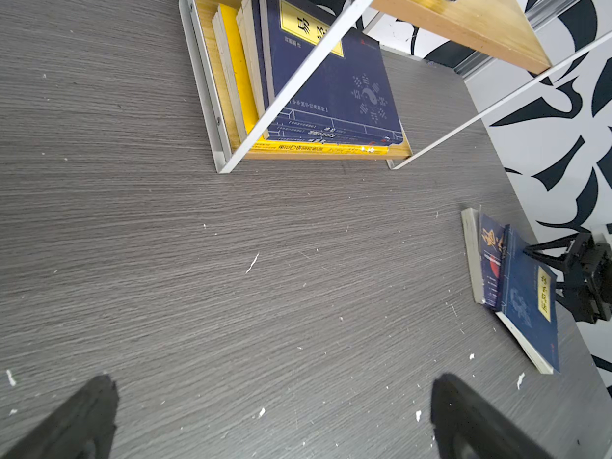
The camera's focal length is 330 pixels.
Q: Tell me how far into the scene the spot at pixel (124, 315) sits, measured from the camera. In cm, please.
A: 23.5
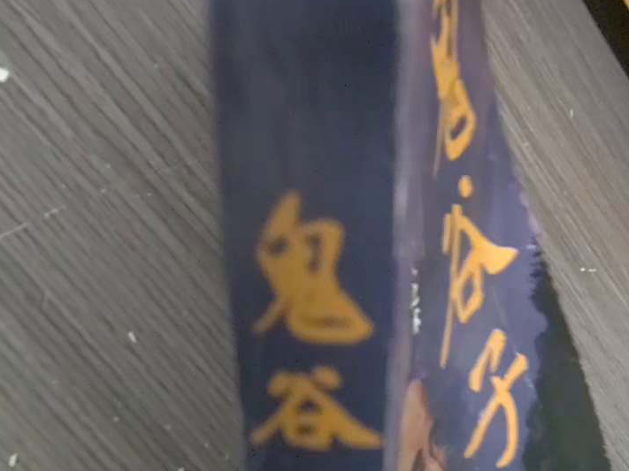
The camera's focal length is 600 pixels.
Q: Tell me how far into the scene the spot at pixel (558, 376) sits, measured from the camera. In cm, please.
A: 18.0
